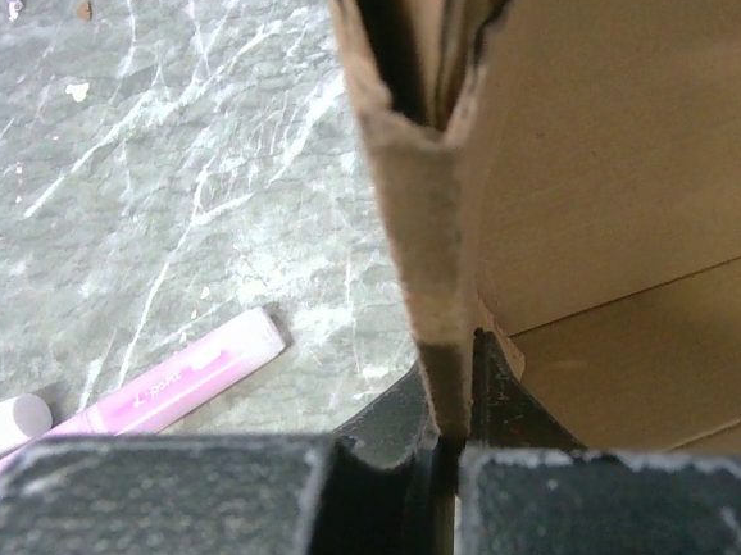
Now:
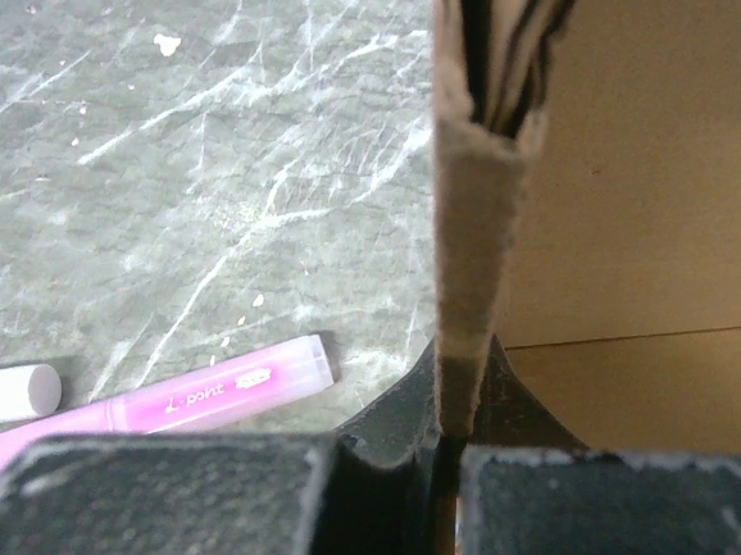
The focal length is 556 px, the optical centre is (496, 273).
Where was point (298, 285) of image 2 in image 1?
[237, 269]
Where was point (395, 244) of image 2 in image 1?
[317, 207]
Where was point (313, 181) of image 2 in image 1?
[231, 173]
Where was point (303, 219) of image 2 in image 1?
[229, 209]
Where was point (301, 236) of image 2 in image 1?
[231, 225]
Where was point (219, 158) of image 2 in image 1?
[144, 177]
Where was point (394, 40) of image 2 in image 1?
[278, 25]
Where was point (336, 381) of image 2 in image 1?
[288, 345]
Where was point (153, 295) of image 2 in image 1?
[112, 313]
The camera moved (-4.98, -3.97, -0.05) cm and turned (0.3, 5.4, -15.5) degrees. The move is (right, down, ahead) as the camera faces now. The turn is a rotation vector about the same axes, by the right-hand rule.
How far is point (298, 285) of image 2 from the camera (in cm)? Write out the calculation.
Match in image 1: (237, 269)
Lens distortion: small
Without the rotation = (237, 269) rotated by (-0.3, -5.4, 15.5) degrees = (182, 192)
Shift in x = 182 - 298 = -116 px
Pixels from centre = 182 - 496 = -314 px
Depth = (focal length * move right - pixels from centre * move ahead) / shift = (556 * (-4.98) - (-314) * (-0.05)) / (-116) = (-2768.88 - 15.7) / (-116) = -2784.58 / (-116) = 24.0 cm
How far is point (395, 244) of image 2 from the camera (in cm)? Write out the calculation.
Match in image 1: (317, 207)
Lens distortion: small
Without the rotation = (317, 207) rotated by (-0.3, -5.4, 15.5) degrees = (283, 154)
Shift in x = 283 - 395 = -112 px
Pixels from centre = 283 - 496 = -213 px
Depth = (focal length * move right - pixels from centre * move ahead) / shift = (556 * (-4.98) - (-213) * (-0.05)) / (-112) = (-2768.88 - 10.65) / (-112) = -2779.53 / (-112) = 24.8 cm
